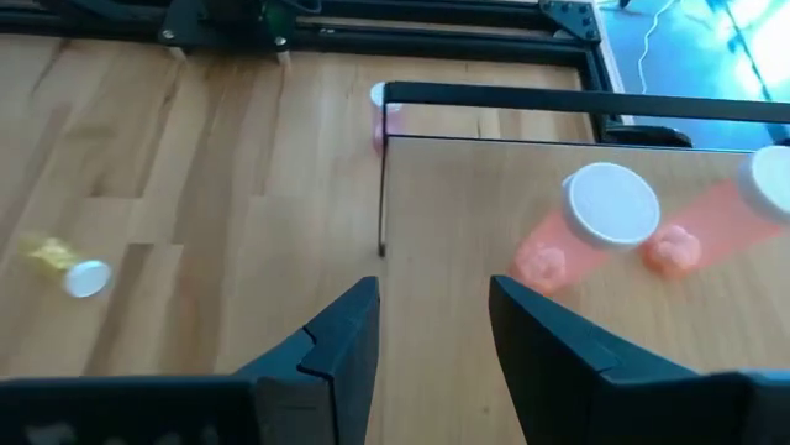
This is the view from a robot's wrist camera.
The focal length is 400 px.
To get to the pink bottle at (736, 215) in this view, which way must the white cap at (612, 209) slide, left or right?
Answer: right
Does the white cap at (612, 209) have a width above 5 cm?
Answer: no
